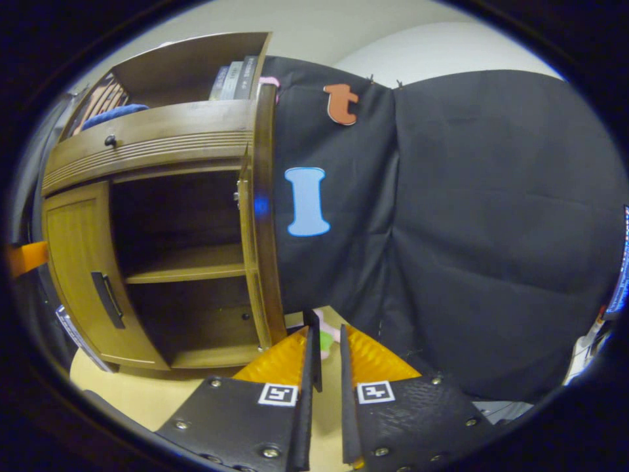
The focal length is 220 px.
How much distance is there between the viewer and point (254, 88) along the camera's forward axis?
37.5cm

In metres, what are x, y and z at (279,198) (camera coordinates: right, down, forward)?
(-0.141, -0.171, 0.820)

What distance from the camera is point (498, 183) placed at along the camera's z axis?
0.498 metres

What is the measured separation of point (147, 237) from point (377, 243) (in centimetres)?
97.2

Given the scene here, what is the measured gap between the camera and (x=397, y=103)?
34.80 inches

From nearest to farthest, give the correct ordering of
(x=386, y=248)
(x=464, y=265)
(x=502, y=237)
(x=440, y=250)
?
1. (x=502, y=237)
2. (x=464, y=265)
3. (x=440, y=250)
4. (x=386, y=248)

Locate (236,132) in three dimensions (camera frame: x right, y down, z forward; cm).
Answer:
(-13.9, -20.7, 31.3)

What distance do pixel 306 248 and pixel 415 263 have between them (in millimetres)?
496

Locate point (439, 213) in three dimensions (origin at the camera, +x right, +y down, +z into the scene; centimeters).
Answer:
(51.0, -10.8, 74.8)

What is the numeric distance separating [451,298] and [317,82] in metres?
1.270

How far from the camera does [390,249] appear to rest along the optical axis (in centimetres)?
101.9

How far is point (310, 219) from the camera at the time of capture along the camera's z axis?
2.832 ft

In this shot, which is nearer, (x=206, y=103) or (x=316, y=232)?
(x=206, y=103)

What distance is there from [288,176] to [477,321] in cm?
100.1

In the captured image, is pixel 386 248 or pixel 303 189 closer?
pixel 303 189

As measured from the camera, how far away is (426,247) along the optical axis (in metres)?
0.811

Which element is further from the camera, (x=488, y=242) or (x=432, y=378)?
(x=488, y=242)

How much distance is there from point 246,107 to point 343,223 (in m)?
0.686

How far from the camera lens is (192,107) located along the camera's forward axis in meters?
0.273

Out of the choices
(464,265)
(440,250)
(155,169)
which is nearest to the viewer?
(155,169)

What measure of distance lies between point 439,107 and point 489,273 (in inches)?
33.01

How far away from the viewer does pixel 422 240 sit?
0.831m

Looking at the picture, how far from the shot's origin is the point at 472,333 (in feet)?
1.863
